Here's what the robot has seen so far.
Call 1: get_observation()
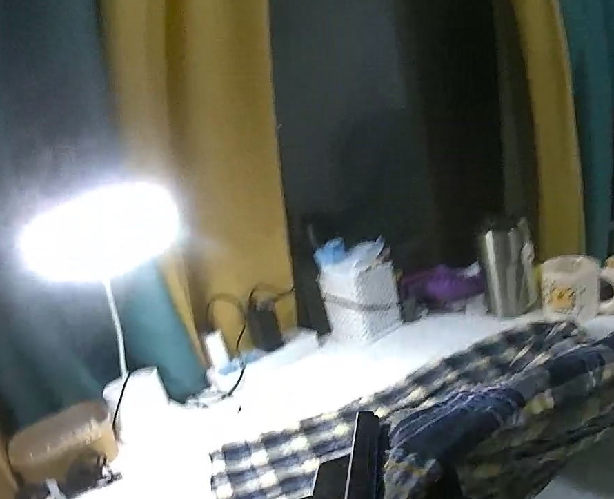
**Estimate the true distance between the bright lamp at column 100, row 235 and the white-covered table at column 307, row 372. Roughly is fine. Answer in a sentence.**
The estimated distance from the white-covered table at column 307, row 372 to the bright lamp at column 100, row 235 is 37 cm.

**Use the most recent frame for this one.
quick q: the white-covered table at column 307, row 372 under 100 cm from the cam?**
Yes

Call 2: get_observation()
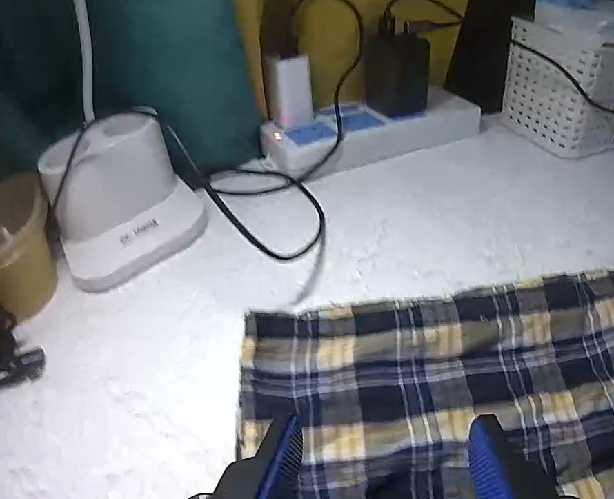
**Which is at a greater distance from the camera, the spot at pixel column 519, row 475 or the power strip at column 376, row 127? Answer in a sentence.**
Of the spot at pixel column 519, row 475 and the power strip at column 376, row 127, the more distant from the viewpoint is the power strip at column 376, row 127.

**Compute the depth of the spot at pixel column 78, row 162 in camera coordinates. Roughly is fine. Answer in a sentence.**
From the look of it, the spot at pixel column 78, row 162 is 24 cm from the camera.

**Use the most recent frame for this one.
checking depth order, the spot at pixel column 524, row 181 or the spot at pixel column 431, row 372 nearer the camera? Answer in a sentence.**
Measured from the camera, the closer of the spot at pixel column 524, row 181 and the spot at pixel column 431, row 372 is the spot at pixel column 431, row 372.

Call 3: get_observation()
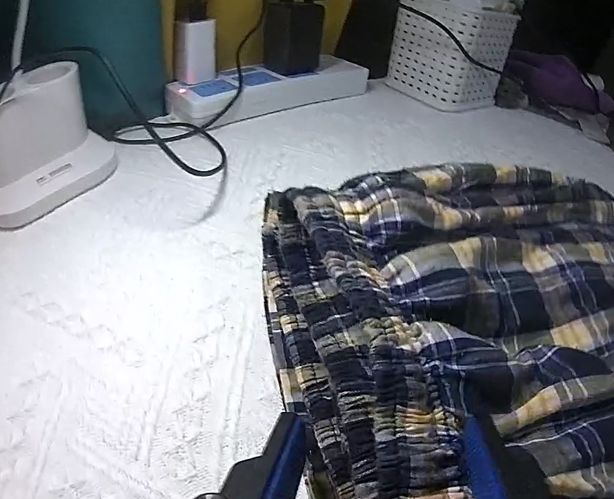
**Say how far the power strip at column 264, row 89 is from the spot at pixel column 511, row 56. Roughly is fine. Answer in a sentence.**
The Euclidean distance from the power strip at column 264, row 89 to the spot at pixel column 511, row 56 measures 35 cm.

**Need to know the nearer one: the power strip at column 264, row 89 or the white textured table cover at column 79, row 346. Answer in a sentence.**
Of the power strip at column 264, row 89 and the white textured table cover at column 79, row 346, the camera is closer to the white textured table cover.

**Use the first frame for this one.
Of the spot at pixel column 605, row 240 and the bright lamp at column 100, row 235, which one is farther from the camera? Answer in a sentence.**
Ranking the bright lamp at column 100, row 235 and the spot at pixel column 605, row 240 by depth, the farther comes out as the spot at pixel column 605, row 240.

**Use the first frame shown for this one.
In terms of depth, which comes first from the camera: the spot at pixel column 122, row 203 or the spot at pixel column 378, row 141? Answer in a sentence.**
Between the spot at pixel column 122, row 203 and the spot at pixel column 378, row 141, the one that comes first in depth is the spot at pixel column 122, row 203.

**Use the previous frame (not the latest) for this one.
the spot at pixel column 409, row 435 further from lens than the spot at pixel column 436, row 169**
No

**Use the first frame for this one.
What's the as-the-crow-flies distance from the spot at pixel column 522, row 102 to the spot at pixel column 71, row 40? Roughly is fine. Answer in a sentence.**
The segment joining the spot at pixel column 522, row 102 and the spot at pixel column 71, row 40 has a length of 91 cm.

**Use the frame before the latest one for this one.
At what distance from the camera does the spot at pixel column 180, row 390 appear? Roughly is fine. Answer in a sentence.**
The z-distance from the camera to the spot at pixel column 180, row 390 is 19 cm.

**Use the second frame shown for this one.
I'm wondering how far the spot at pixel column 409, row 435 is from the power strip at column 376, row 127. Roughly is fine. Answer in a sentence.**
The real-world distance between the power strip at column 376, row 127 and the spot at pixel column 409, row 435 is approximately 24 cm.

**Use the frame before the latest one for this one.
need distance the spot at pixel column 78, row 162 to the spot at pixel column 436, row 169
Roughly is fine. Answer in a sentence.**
The 3D distance between the spot at pixel column 78, row 162 and the spot at pixel column 436, row 169 comes to 26 cm.

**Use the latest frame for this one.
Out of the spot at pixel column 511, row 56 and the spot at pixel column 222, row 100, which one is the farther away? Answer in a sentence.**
Out of the spot at pixel column 511, row 56 and the spot at pixel column 222, row 100, the one further from the camera is the spot at pixel column 511, row 56.

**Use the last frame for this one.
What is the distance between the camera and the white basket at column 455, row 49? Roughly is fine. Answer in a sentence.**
Measured from the camera, the white basket at column 455, row 49 is 36 cm away.

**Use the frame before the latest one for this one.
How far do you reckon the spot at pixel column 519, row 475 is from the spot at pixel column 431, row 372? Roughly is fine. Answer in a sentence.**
The spot at pixel column 519, row 475 and the spot at pixel column 431, row 372 sit about 10 cm from each other.

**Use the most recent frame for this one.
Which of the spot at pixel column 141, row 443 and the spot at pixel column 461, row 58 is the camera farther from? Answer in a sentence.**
In terms of distance to the camera, between the spot at pixel column 141, row 443 and the spot at pixel column 461, row 58 the larger belongs to the spot at pixel column 461, row 58.

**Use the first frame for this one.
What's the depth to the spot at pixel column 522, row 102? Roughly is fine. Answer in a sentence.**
The camera sees the spot at pixel column 522, row 102 at a depth of 87 cm.

